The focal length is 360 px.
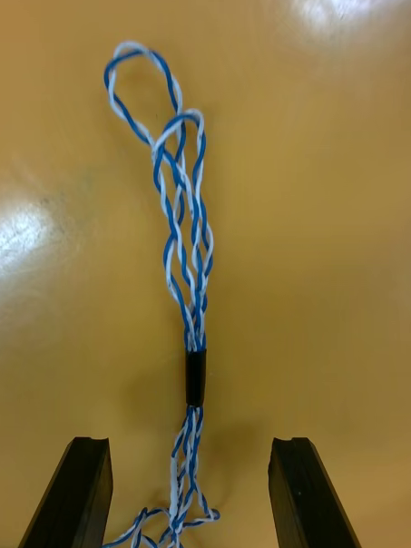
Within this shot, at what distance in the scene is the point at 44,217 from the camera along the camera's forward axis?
96mm

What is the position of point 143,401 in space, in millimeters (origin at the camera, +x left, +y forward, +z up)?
(20, 116, -41)

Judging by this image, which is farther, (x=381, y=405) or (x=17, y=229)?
(x=381, y=405)

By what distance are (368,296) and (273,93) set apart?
63mm

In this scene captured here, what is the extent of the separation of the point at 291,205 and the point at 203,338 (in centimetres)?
4.5

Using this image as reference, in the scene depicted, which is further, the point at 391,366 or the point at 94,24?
the point at 391,366

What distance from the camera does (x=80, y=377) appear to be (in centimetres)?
11.2

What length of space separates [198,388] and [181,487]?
42mm

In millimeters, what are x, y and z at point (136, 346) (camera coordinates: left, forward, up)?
(21, 109, -22)

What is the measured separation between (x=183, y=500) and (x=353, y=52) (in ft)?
0.482

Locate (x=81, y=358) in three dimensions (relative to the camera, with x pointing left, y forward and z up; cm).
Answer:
(3.9, 11.0, -2.6)

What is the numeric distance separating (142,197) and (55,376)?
2.49 inches

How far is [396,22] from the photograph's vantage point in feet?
0.282

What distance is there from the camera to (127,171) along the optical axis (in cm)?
9.3

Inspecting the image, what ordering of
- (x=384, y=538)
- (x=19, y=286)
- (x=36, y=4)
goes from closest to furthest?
1. (x=36, y=4)
2. (x=19, y=286)
3. (x=384, y=538)

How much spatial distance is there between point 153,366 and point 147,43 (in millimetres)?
88

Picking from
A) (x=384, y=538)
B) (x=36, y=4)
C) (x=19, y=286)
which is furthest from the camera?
(x=384, y=538)

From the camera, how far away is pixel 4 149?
90 millimetres

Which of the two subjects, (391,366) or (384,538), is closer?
(391,366)

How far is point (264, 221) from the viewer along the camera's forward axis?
9.9 centimetres

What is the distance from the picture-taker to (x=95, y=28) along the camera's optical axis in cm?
8.3

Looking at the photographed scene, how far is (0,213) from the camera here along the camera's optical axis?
95mm

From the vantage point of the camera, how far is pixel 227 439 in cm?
12.2
